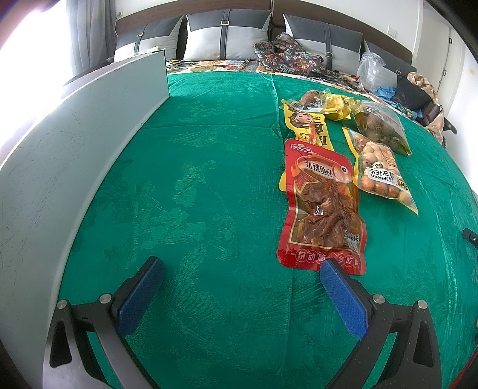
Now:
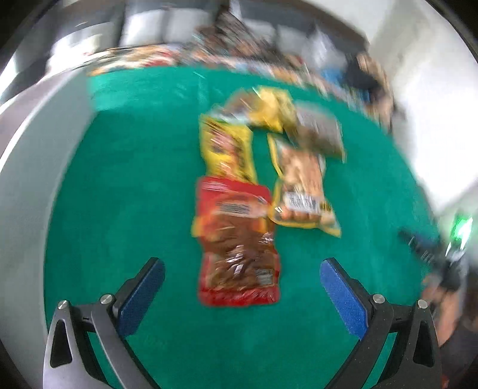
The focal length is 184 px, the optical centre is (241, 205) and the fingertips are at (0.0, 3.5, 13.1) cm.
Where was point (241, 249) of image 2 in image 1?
[329, 203]
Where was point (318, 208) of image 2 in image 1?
[396, 184]
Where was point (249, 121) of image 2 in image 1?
[322, 111]
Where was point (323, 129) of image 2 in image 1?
[390, 122]
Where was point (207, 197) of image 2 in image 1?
[293, 155]
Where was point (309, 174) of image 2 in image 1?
[384, 154]
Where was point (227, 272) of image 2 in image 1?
[314, 226]
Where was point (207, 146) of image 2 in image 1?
[289, 120]
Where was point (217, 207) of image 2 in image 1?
[302, 164]
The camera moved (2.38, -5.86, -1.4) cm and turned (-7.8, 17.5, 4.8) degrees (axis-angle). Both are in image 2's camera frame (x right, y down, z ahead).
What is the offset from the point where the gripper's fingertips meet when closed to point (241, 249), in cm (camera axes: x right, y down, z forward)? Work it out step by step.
In image 1: (329, 203)
Lens distortion: small
Without the rotation = (329, 203) rotated by (7.8, -17.5, -4.8) degrees = (266, 174)
Parallax in y = 174 − 249 = -75 px
Pixels from centre = 174 − 205 = -31 px
Depth = (focal length × move down − pixels from centre × move ahead) / parallax = (184 × (-5.86) − (-31) × (-1.4)) / (-75) = (-1078.24 − 43.4) / (-75) = -1121.64 / (-75) = 15.0 cm
Right of the camera = (x − centre x) × depth / focal length = (241 − 241) × 15.0 / 184 = 0.0 cm
Down from the camera = (y − centre y) × depth / focal length = (249 − 205) × 15.0 / 184 = 3.6 cm
Offset = (right, down, depth) − fingertips = (0.0, 3.6, 15.0) − (0.0, 3.5, 13.1) = (0.0, 0.1, 1.9) cm
Would closing now pinch that exact spot? no
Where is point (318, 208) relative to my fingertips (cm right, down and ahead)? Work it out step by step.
In image 1: (396, 184)
Lens distortion: too large to triangulate
Depth ≈ 18.7 cm
Right of the camera ≈ 8.3 cm
Down from the camera ≈ 0.3 cm
Offset = (right, down, depth) − fingertips = (8.3, 0.3, 18.7) − (0.0, 3.5, 13.1) = (8.3, -3.2, 5.6) cm
Would closing now pinch that exact spot? no
